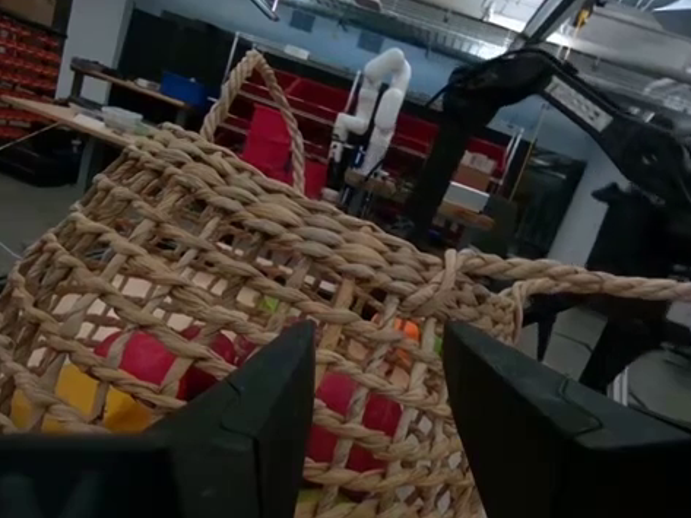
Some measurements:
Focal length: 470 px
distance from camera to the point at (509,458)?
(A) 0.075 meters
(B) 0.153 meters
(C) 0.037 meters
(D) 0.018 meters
(A) 0.075 meters
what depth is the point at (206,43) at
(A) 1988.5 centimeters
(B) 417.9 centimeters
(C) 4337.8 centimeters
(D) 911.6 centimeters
(B) 417.9 centimeters
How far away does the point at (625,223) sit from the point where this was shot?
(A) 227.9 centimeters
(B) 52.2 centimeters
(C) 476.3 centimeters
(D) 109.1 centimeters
(B) 52.2 centimeters
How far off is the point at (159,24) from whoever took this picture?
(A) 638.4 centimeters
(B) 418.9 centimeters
(B) 418.9 centimeters
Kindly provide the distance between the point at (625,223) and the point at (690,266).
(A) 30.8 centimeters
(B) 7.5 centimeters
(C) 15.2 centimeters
(B) 7.5 centimeters
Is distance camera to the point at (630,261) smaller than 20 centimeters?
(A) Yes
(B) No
(B) No
